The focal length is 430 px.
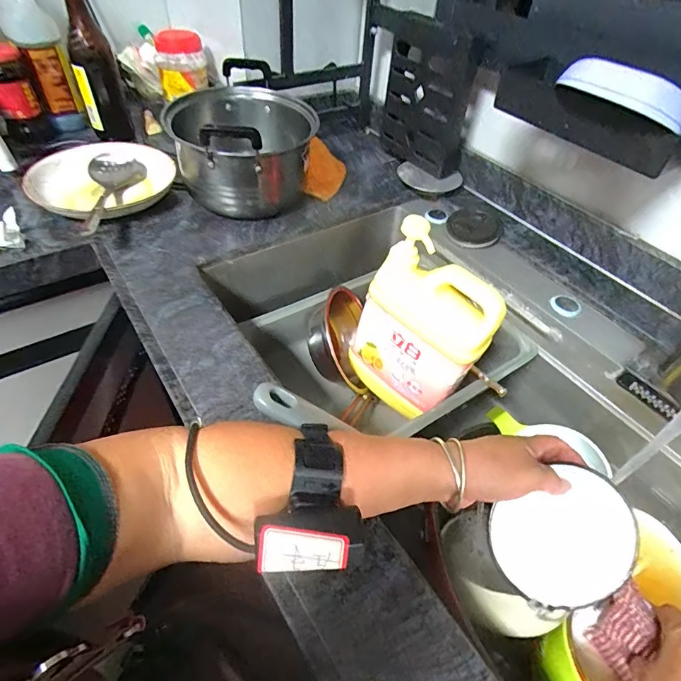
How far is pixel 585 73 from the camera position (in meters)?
0.414

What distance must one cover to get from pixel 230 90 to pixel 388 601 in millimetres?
711

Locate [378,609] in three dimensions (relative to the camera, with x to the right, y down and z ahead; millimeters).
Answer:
(27, 194, 309)

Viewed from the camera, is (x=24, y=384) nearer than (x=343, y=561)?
No

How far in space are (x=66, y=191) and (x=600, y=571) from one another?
2.702 feet

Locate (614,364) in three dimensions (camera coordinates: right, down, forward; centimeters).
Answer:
(34.3, 3.0, 53.6)

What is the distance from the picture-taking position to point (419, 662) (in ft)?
0.946

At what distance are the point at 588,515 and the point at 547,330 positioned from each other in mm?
285

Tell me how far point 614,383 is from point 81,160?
2.733ft

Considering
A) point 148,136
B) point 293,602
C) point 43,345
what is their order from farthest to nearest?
point 148,136 → point 43,345 → point 293,602

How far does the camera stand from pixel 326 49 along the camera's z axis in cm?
82.9

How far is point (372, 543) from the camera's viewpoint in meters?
0.339

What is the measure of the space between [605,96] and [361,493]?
17.13 inches

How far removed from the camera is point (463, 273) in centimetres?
44.9

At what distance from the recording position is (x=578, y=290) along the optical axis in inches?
23.23

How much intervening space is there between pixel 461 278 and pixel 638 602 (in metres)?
0.339

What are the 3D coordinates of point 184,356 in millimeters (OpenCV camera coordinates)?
(-167, 17, 458)

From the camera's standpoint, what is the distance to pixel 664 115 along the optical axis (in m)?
0.391

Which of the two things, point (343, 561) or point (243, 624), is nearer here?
point (343, 561)

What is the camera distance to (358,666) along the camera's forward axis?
286 millimetres

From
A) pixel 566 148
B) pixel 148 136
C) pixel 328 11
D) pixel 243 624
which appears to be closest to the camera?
pixel 243 624

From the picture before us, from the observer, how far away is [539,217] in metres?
0.662

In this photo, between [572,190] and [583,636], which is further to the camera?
[572,190]
